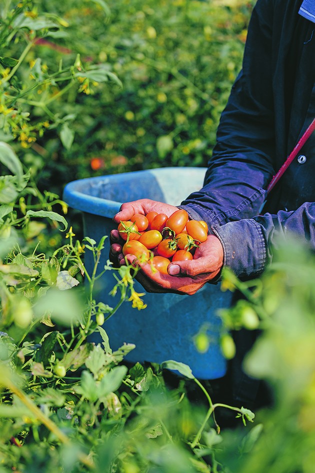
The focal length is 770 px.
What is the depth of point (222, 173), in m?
1.539
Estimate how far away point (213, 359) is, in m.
1.606
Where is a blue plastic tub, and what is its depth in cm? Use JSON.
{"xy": [161, 310], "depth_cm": 156.1}
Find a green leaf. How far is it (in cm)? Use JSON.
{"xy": [48, 215], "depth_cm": 116.2}
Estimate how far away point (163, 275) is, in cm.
126.3
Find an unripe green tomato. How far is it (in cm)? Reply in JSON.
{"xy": [23, 313], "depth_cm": 90.2}
